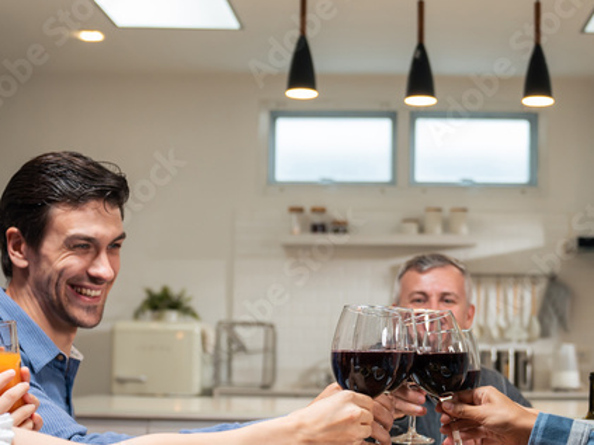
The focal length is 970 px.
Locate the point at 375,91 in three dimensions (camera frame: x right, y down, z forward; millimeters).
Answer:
(503, -821, 6154)

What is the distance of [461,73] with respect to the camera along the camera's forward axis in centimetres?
603

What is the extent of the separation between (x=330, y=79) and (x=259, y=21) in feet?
3.86

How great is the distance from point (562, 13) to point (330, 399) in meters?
3.80

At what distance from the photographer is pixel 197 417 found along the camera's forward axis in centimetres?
434

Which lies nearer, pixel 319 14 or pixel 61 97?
pixel 319 14

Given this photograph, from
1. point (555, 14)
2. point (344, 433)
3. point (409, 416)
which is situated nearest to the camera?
point (344, 433)

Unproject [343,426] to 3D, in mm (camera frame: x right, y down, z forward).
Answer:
(66, 290, 1364)

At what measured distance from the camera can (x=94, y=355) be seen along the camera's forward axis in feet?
19.9

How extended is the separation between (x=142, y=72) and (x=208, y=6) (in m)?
1.36

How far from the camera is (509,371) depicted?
218 inches

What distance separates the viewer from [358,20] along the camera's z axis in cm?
505

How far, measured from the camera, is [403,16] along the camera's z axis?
4.95m

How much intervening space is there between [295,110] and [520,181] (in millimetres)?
1488

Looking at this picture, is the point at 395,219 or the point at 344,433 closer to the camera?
the point at 344,433

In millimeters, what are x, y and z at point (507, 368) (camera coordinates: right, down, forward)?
(1235, 856, 5543)

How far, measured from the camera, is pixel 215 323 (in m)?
6.07

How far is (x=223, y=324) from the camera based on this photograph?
6.04 meters

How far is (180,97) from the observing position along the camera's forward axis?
6.24 m

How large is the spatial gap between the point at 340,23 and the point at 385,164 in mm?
1297

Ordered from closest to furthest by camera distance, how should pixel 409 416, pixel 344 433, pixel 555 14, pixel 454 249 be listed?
1. pixel 344 433
2. pixel 409 416
3. pixel 555 14
4. pixel 454 249

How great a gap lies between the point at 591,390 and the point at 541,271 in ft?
12.7

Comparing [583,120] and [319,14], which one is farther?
[583,120]
